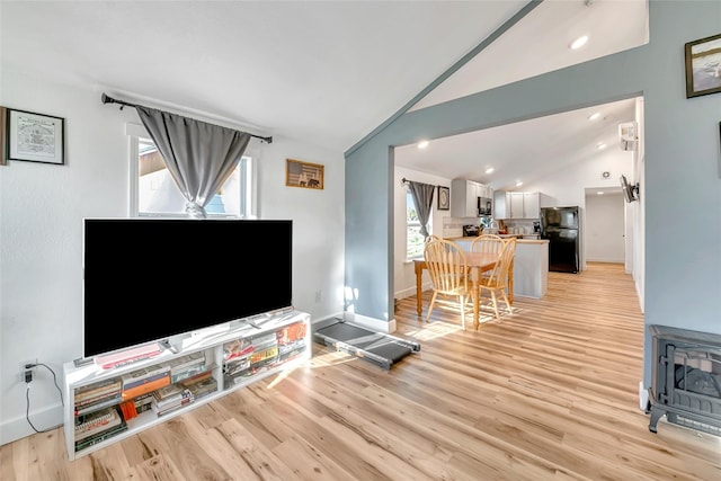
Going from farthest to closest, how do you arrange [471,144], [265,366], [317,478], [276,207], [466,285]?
[471,144]
[466,285]
[276,207]
[265,366]
[317,478]

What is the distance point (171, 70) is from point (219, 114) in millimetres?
529

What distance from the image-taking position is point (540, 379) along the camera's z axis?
92.0 inches

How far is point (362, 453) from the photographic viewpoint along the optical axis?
161cm

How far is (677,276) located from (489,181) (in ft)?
18.4

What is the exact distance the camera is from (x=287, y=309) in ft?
8.77

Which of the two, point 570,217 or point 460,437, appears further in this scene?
point 570,217

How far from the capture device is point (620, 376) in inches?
92.7

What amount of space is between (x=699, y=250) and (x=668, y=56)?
1.20 meters

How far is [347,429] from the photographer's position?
1.79 metres

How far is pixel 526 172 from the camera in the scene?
23.4 feet

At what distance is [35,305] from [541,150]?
7108 millimetres

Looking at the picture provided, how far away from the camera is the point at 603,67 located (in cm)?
207

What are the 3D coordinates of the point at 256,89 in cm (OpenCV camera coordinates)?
(-82, -119, 237)

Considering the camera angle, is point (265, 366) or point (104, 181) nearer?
point (104, 181)

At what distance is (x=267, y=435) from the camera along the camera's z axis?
5.76 ft

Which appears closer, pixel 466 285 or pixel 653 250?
pixel 653 250

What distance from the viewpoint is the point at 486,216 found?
7227 mm

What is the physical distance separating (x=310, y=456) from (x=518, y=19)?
11.2 ft

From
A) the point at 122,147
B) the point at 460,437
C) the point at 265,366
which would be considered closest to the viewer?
the point at 460,437

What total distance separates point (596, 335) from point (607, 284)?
344 cm

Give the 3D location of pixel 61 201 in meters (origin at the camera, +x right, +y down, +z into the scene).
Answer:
(-1.85, -0.24, 1.85)

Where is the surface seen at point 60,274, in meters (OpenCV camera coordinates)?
(-1.86, 0.21, 1.86)
